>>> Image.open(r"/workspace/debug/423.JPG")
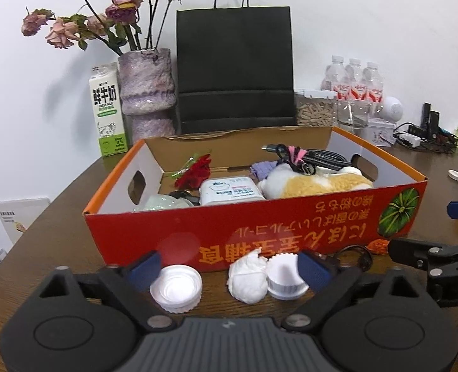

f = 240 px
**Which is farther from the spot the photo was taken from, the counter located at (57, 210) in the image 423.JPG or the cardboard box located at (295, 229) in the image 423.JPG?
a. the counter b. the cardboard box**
a.

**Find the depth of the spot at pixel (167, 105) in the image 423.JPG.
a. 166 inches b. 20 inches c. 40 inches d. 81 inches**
b.

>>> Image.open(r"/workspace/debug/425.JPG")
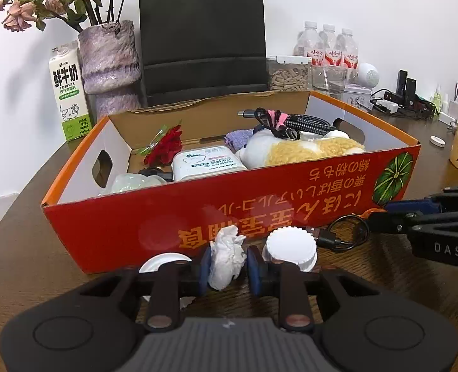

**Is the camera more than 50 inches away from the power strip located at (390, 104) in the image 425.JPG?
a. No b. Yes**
a.

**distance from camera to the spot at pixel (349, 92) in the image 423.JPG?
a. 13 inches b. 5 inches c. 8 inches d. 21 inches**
d.

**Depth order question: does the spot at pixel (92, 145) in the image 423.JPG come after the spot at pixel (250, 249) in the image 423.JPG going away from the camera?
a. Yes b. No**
a.

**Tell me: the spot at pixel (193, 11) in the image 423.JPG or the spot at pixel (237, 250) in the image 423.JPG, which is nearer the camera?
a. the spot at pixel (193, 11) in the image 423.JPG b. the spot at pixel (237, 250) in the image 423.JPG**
b.

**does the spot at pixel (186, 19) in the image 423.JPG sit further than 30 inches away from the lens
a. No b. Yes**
a.

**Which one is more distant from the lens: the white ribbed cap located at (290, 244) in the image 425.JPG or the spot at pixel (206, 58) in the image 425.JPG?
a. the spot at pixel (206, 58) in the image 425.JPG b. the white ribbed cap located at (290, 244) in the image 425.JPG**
a.

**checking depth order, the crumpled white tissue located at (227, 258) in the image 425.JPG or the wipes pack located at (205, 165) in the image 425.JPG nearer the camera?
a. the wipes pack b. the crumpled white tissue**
b.

